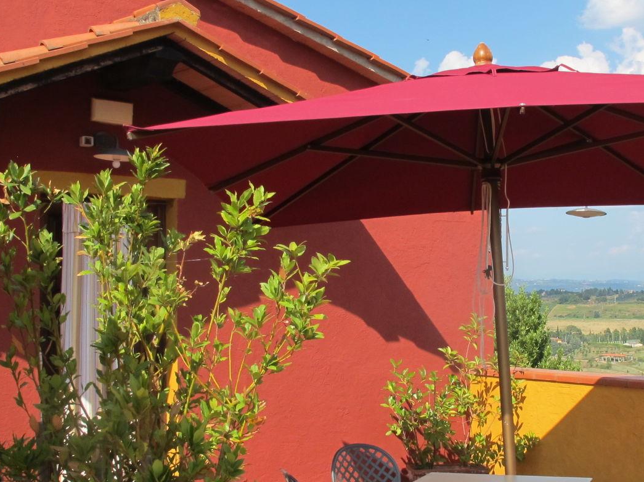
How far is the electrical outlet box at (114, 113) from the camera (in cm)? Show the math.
Edges: (90, 109), (133, 115)
True size: about 30.6 cm
Size in pixels = sqrt((133 - 90)^2 + (115 - 109)^2) = 43 px
Focal length: about 940 px
Depth = focal length * true size / size in pixels = 940 * 30.6 / 43 = 668.9 cm
